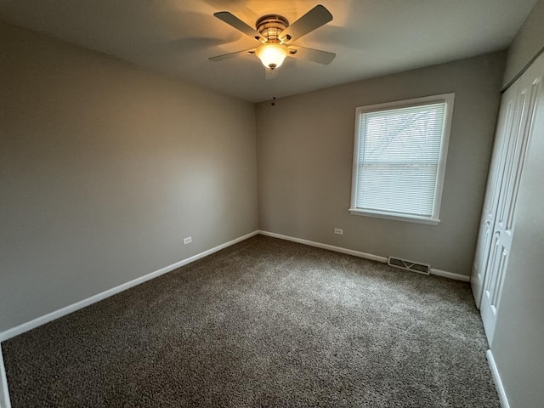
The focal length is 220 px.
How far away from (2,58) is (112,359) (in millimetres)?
2493

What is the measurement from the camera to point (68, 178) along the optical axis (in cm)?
212

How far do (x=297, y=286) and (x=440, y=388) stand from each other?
1.46 meters

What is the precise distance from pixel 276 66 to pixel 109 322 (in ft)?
8.99

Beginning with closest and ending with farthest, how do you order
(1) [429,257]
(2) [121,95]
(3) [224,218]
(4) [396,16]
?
(4) [396,16] → (2) [121,95] → (1) [429,257] → (3) [224,218]

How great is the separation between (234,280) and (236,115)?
2.69m

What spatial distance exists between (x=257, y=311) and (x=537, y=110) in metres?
2.59

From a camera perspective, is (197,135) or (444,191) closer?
(444,191)

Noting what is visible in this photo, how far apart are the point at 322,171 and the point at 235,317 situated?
2486 millimetres

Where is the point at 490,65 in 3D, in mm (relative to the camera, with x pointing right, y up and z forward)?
(2263, 1437, 2295)

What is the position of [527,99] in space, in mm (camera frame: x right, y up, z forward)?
(1847, 753, 1604)

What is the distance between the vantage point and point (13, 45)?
1.78 metres

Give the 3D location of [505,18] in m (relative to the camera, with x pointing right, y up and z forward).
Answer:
(1.81, 1.44, 1.72)

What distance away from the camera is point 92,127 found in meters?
2.23

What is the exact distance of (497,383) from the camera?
4.70 feet

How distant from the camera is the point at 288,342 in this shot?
1832 mm

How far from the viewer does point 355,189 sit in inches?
132

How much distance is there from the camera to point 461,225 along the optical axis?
104 inches

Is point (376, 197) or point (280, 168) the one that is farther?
point (280, 168)

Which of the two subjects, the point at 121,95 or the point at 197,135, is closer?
the point at 121,95

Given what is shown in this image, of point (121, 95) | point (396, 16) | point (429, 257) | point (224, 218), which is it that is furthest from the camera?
point (224, 218)

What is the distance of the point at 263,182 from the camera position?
14.2ft

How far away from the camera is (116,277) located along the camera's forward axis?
8.41 feet
